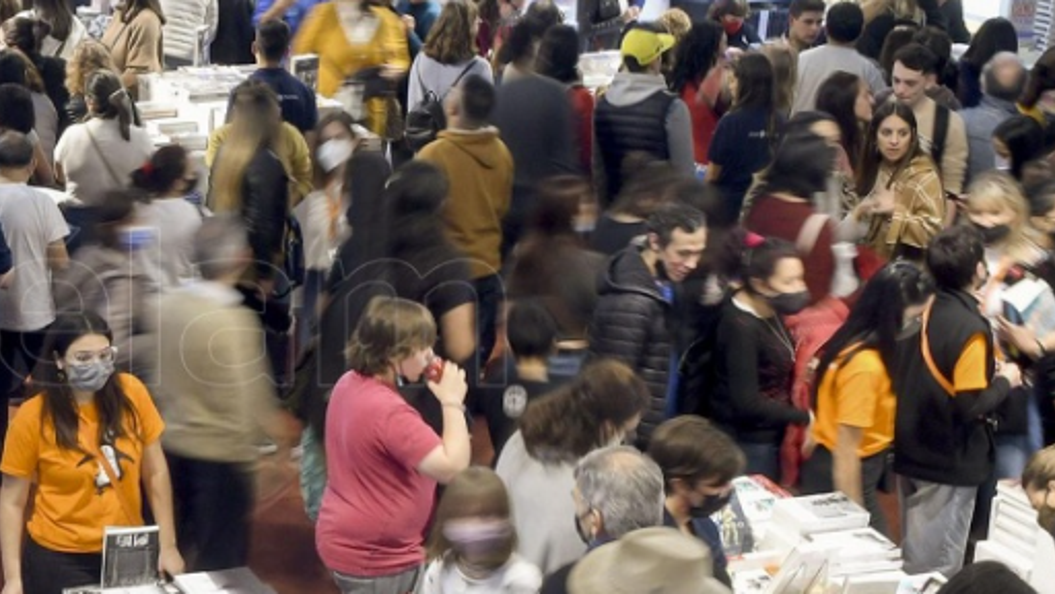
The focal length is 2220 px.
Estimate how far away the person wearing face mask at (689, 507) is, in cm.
464.5
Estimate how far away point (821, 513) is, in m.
5.410
